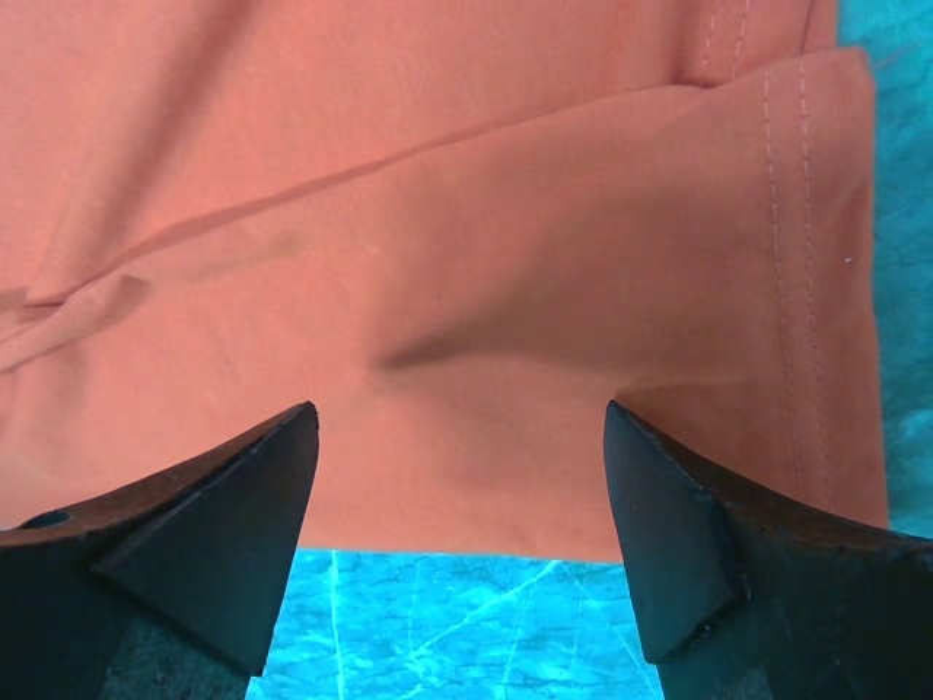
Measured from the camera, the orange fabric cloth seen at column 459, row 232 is 14.9 centimeters away.
